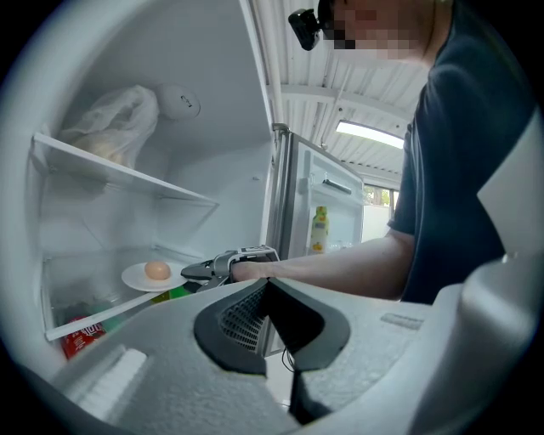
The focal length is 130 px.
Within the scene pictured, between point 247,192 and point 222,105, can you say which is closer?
point 222,105

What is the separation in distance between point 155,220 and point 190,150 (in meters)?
0.294

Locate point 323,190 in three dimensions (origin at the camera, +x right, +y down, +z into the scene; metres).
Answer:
(0.170, -0.084, 0.396)

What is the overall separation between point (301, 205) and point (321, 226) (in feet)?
0.283

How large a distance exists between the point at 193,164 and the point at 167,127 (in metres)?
0.149

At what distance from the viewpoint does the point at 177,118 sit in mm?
243

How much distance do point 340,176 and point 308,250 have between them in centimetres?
33.9

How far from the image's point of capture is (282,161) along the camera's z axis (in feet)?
1.233

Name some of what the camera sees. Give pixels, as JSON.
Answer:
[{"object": "plastic bag", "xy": [120, 120]}]

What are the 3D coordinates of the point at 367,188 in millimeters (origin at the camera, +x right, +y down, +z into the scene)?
(2496, -737, 2828)

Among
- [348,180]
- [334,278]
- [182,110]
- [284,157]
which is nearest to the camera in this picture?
[334,278]

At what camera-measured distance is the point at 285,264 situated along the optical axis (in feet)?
0.574

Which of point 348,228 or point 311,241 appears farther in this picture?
point 348,228

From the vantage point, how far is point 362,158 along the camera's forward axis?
2.410 meters

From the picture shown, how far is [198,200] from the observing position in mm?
382

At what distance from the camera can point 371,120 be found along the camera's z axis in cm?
136.7

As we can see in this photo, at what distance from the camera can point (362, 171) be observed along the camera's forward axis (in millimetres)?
2652

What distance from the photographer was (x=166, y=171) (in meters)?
0.405
